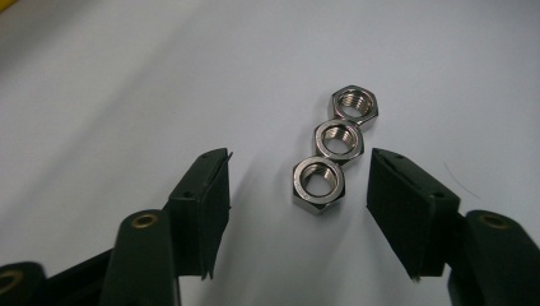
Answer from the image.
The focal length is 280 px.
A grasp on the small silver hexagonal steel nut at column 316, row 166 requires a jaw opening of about 2cm.
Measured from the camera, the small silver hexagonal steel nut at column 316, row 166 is 12cm away.
